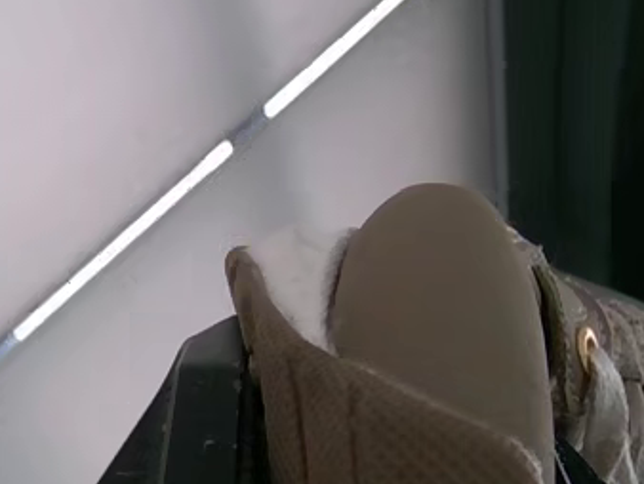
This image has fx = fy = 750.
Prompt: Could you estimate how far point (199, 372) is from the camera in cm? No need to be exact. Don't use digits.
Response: Eight centimetres

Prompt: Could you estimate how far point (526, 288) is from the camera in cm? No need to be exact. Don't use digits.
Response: Eight centimetres

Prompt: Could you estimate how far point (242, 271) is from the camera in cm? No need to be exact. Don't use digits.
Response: Nine centimetres

